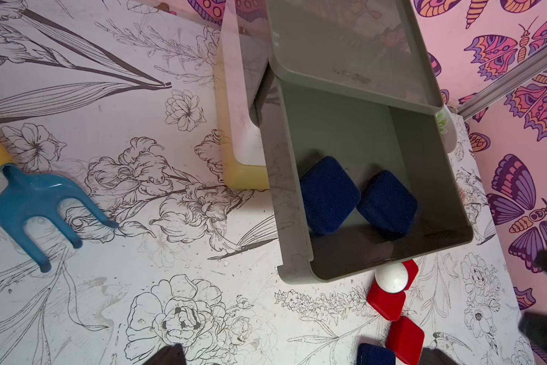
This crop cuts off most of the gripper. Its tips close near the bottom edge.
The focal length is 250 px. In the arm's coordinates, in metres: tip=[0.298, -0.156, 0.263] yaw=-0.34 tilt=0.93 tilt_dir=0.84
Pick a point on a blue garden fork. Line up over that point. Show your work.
Blue garden fork: pixel (32, 196)
Where the gripper would land: (210, 334)
Error right in the picture ~ -0.197 m
Error up in the picture ~ 0.130 m
Picture right, in the arm's axes = (cos(yaw), sin(yaw)) = (cos(-0.34), sin(-0.34)) = (0.943, -0.333)
Picture up, in the arm's axes = (-sin(yaw), cos(yaw)) = (0.333, 0.943)
Move = error right * picture right + error up * picture up = -0.197 * (0.943, -0.333) + 0.130 * (0.333, 0.943) = (-0.142, 0.188) m
Target = tip + move = (0.298, -0.156) + (-0.142, 0.188) = (0.156, 0.032) m
Length of the move = sqrt((-0.142)**2 + 0.188**2) = 0.236 m
Already lined up (within 0.02 m)? 0.236 >= 0.02, so no
